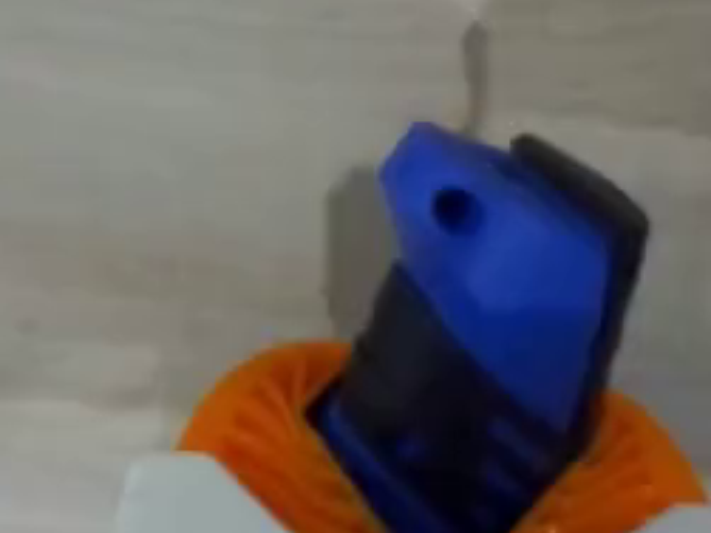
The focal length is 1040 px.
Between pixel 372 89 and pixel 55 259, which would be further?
pixel 55 259

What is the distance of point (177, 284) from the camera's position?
0.256 meters

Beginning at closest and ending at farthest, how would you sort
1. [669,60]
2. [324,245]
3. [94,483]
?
[669,60] → [324,245] → [94,483]

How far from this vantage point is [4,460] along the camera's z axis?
0.278 metres

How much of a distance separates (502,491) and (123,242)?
4.94 inches

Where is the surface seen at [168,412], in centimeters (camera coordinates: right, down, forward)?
(-4.8, 3.8, 27.0)

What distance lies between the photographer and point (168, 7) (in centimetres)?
22.9

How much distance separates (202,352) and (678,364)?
0.120m

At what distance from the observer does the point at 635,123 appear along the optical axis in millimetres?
234

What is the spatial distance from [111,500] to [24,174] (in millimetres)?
92

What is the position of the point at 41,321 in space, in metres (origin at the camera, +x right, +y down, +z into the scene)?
(-0.078, 0.014, 0.261)

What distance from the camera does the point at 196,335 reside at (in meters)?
0.261

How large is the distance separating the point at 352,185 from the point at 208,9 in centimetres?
5.0

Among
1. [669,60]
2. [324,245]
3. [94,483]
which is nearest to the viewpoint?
[669,60]

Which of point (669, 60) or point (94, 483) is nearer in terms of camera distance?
point (669, 60)

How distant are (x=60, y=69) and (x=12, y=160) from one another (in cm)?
2.5

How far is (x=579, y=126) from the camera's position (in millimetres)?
235

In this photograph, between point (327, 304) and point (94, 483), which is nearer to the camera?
point (327, 304)

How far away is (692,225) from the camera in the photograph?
243mm

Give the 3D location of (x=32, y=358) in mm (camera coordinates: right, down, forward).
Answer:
(-81, 24, 266)

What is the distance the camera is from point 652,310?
0.829 ft

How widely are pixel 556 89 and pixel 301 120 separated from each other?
0.058m

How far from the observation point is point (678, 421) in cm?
26.4
